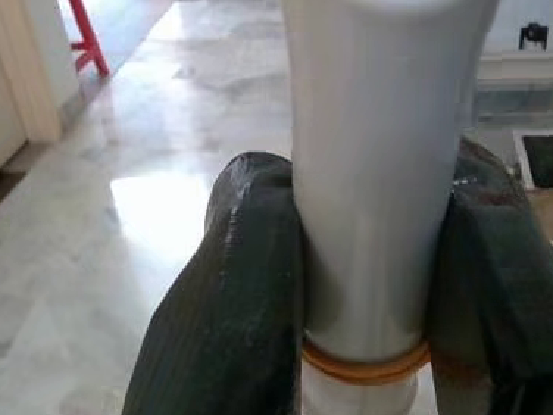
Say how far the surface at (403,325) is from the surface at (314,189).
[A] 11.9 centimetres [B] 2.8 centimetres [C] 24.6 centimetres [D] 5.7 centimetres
[B]
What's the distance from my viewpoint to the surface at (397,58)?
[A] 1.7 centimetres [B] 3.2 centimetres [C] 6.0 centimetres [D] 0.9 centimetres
[C]
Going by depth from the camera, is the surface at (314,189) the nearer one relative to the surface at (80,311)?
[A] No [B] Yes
[B]
